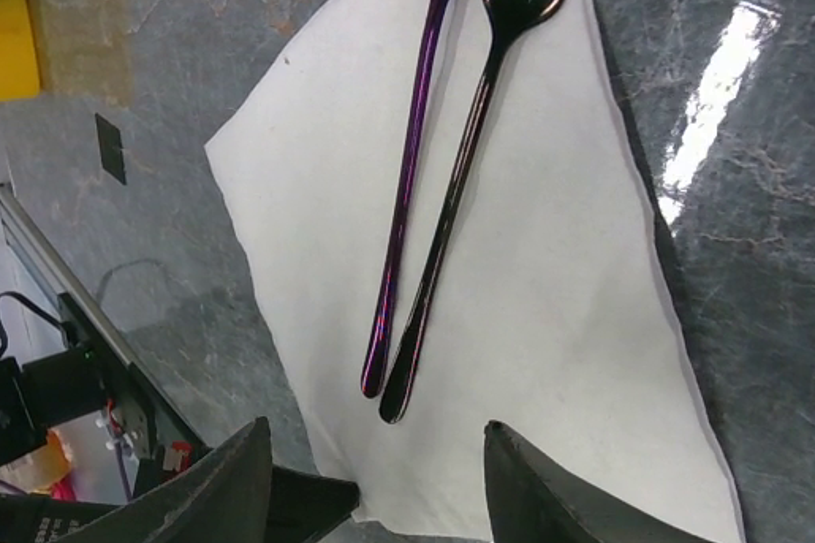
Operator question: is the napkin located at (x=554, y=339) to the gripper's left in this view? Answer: No.
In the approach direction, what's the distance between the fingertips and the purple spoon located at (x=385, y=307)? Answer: 0.085 meters.
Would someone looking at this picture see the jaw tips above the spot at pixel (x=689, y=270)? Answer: No.
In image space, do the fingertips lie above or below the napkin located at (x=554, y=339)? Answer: Below.
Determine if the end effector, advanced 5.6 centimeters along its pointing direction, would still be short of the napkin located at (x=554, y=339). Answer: No.
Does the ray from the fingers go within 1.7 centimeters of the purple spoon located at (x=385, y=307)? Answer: No.
